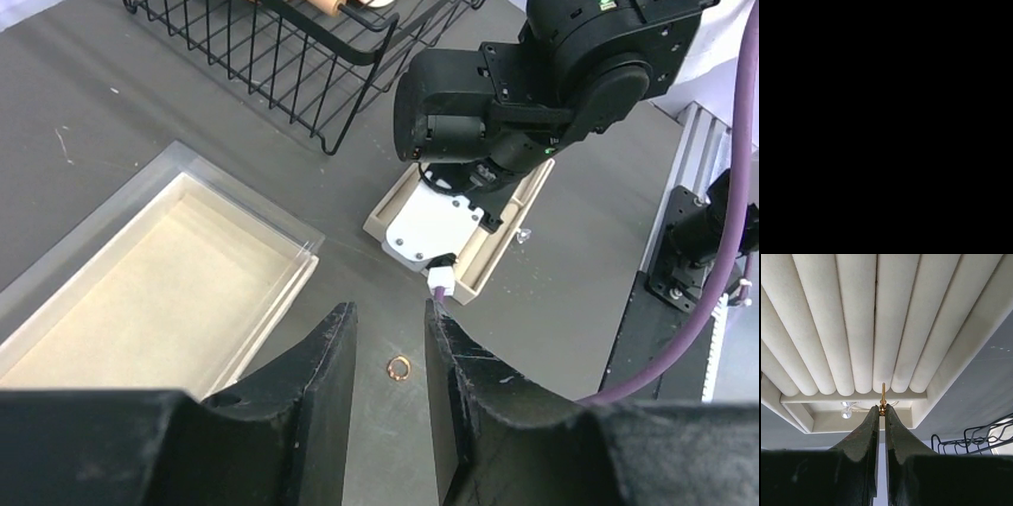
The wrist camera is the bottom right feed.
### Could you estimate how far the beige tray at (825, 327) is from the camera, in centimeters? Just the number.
10

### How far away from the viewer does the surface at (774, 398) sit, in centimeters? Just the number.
16

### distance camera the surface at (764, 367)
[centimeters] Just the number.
13

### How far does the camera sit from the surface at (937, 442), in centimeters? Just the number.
47

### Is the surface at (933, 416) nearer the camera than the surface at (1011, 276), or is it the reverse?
surface at (1011, 276)

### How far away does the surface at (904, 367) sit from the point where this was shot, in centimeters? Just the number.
14

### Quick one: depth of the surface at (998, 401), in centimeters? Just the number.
27

